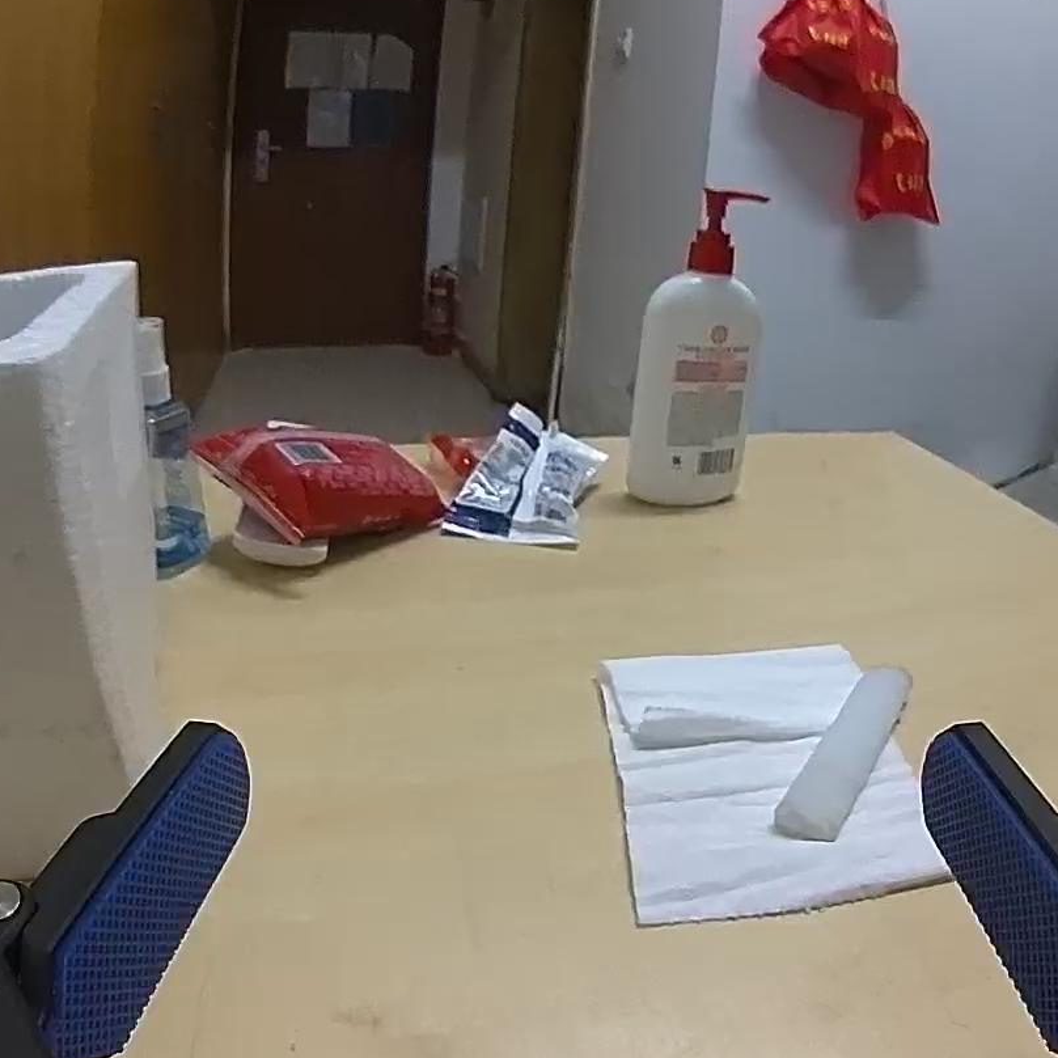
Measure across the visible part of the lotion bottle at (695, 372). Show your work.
True size ≈ 19.8 cm
Edges: (678, 506), (719, 190)
Size in pixels = √((719 − 678)² + (506 − 190)²) = 319 px
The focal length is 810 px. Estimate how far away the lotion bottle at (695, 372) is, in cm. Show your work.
Distance from the camera = focal length × true size / size in pixels = 810 × 19.8 / 319 = 50.3 cm
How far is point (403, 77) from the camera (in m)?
3.616
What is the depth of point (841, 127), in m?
1.643
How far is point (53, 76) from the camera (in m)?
1.178
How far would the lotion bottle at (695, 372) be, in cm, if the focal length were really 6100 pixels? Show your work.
Distance from the camera = focal length × true size / size in pixels = 6100 × 19.8 / 319 = 378.6 cm
